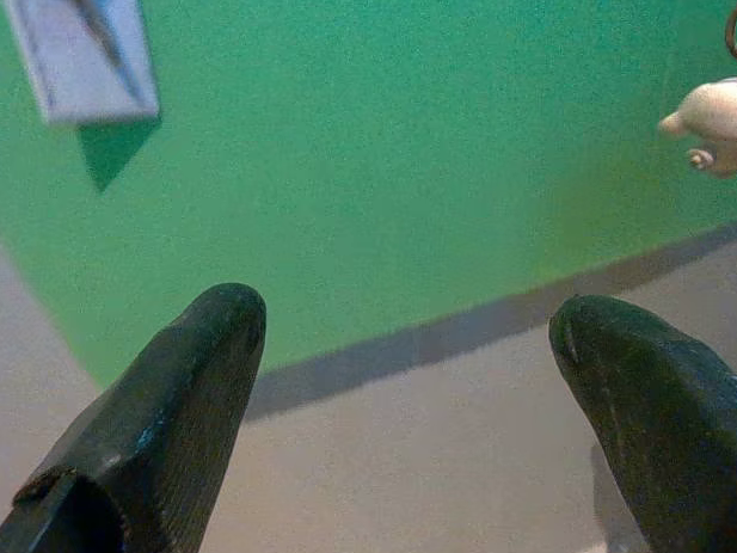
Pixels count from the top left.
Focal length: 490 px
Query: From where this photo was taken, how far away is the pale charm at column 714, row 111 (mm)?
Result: Around 185 millimetres.
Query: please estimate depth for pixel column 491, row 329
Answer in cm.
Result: 39.5 centimetres from the camera.
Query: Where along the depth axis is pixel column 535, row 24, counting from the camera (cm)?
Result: Looks like 26.6 centimetres.
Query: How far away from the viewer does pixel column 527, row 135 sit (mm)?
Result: Pixel column 527, row 135 sits about 298 millimetres away.
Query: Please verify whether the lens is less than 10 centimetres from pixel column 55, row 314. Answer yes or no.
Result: No.
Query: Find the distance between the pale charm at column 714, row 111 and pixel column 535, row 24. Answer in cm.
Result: Best guess: 11.8 centimetres.
